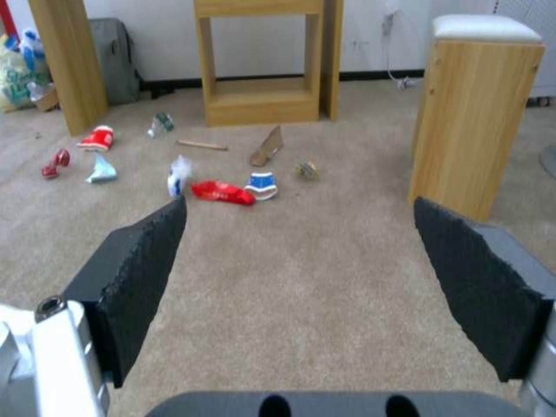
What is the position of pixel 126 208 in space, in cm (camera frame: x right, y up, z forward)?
(-51.0, -0.5, 93.3)

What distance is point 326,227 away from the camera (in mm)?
848

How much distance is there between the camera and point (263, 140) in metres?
1.295

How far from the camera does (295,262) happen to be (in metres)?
0.747

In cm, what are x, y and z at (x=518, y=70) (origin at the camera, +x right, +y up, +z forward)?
(60.5, 25.5, 68.2)

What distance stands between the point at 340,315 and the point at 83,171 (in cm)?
109.3

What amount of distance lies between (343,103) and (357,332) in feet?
4.113

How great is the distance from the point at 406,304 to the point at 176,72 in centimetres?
181.9

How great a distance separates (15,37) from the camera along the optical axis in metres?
1.698

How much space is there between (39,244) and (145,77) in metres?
1.330

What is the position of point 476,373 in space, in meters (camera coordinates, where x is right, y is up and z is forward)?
(0.391, -0.245, 0.532)

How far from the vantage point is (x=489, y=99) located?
0.726 metres

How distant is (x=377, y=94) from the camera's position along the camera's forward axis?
177.5 centimetres

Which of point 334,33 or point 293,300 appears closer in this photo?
point 293,300

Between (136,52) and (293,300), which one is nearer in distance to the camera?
(293,300)

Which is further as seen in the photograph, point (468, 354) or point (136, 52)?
point (136, 52)

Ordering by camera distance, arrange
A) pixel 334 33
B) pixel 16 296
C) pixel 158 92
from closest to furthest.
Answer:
1. pixel 16 296
2. pixel 334 33
3. pixel 158 92

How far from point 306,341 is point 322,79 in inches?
45.36

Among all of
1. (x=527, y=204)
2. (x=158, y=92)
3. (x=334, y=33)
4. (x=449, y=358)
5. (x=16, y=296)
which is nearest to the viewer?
(x=449, y=358)

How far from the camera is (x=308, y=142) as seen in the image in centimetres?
126.6

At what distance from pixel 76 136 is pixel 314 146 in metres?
1.177

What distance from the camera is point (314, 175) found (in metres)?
1.029

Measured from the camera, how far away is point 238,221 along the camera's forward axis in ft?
2.877
